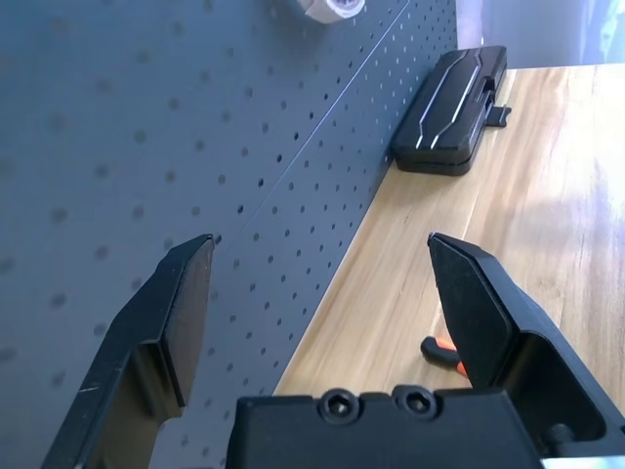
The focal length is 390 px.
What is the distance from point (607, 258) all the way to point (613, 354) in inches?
3.27

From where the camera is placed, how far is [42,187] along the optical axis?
143mm

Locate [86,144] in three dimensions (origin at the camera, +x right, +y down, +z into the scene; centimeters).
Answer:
(-9.0, -3.7, 15.3)

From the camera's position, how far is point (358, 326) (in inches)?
12.63

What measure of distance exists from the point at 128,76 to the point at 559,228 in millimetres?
344

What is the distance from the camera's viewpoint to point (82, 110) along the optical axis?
151 mm

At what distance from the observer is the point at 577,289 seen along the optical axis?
0.288 meters

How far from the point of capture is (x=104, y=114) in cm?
15.8

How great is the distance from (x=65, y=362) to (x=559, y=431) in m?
0.172

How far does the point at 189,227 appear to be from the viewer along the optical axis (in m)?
0.202

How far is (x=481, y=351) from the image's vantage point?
0.095 meters

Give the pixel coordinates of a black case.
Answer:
(452, 82)

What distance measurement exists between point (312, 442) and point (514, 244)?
330mm

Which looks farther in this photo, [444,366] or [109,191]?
[444,366]

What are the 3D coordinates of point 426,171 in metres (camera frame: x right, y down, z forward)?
(0.129, -0.074, 0.432)

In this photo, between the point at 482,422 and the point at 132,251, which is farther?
the point at 132,251

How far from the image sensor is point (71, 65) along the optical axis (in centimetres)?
14.6
